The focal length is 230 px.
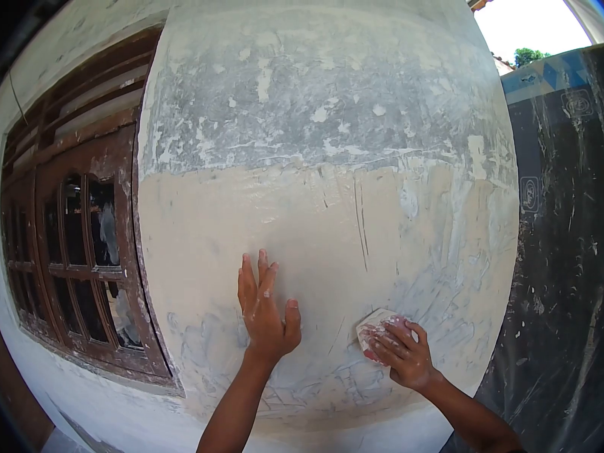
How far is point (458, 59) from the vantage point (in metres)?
0.367

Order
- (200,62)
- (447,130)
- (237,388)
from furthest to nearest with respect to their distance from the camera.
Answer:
1. (447,130)
2. (200,62)
3. (237,388)

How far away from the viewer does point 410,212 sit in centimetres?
39.8

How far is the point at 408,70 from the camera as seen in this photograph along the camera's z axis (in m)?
0.367

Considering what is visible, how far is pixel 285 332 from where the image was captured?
313 mm

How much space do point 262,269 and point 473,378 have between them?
2.462 feet

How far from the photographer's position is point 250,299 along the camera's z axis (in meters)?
0.330

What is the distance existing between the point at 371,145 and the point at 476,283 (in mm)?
408

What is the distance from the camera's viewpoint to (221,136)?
358 mm

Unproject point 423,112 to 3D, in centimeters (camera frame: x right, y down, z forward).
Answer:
(24.2, -23.3, 38.0)

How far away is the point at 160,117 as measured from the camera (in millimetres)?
338

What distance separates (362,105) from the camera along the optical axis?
0.371 metres

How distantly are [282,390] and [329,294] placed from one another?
0.256 meters

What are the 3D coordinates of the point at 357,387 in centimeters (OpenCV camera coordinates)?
(12.3, 37.1, 42.7)

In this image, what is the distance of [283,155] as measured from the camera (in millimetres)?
371

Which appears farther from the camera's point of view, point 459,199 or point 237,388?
point 459,199

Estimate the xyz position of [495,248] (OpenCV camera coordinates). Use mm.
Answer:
(473, 51, 422)

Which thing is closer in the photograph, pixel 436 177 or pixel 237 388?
pixel 237 388

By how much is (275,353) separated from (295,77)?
0.465m

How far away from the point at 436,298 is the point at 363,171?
0.312 m

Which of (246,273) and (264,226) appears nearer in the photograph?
(246,273)

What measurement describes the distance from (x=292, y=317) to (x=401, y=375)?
21.8 cm

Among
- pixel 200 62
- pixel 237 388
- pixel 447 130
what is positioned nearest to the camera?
pixel 237 388
